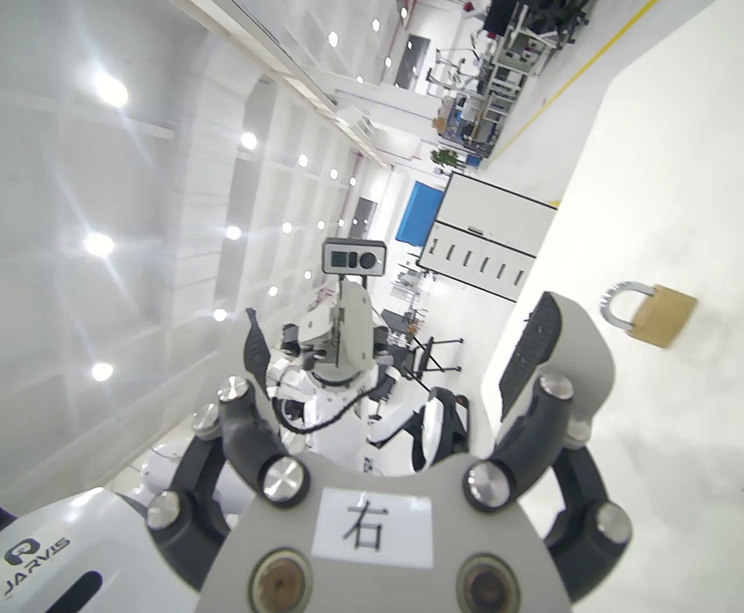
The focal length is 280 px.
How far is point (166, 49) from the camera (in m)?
2.354
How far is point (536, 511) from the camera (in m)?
0.290
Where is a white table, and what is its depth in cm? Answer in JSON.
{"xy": [668, 174], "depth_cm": 25.4}
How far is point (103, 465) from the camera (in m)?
3.127
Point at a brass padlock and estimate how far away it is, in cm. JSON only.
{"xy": [662, 317], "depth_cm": 19.9}
